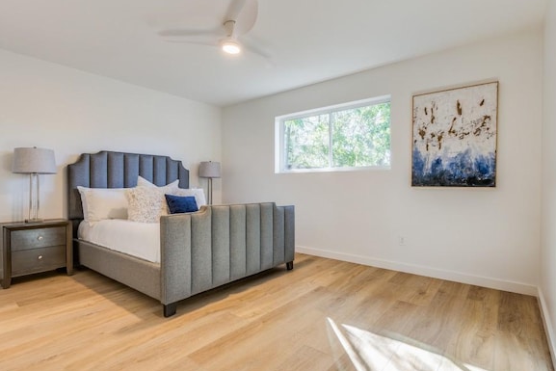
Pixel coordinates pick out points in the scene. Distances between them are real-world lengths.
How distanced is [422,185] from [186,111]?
369 cm

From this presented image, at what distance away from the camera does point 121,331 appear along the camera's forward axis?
1968 mm

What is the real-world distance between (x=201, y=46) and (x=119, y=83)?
1.71 metres

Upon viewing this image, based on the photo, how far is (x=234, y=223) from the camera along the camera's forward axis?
273 centimetres

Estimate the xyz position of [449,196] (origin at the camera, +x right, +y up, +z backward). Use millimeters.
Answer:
(1784, -112, -3045)

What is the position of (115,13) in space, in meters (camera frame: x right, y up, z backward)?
(-1.33, 1.41, -2.40)

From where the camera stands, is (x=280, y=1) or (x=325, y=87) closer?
(x=280, y=1)

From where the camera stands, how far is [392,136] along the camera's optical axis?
135 inches

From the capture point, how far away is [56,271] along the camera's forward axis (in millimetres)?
3367

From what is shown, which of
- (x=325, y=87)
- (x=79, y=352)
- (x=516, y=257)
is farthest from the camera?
(x=325, y=87)

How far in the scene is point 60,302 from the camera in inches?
97.8

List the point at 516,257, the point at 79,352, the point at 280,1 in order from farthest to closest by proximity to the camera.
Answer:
the point at 516,257, the point at 280,1, the point at 79,352

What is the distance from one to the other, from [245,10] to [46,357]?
2509 mm

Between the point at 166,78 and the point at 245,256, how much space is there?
8.61ft

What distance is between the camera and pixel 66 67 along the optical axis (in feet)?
11.5

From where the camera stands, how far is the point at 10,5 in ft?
7.56

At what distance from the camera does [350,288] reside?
2828 mm

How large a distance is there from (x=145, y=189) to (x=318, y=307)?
2.34m

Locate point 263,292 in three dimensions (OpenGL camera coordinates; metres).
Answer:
(-0.13, -1.00, -2.71)

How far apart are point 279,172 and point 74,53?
2.91m

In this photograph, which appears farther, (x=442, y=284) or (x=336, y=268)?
(x=336, y=268)

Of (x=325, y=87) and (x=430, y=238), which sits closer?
(x=430, y=238)

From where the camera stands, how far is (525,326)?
207 centimetres
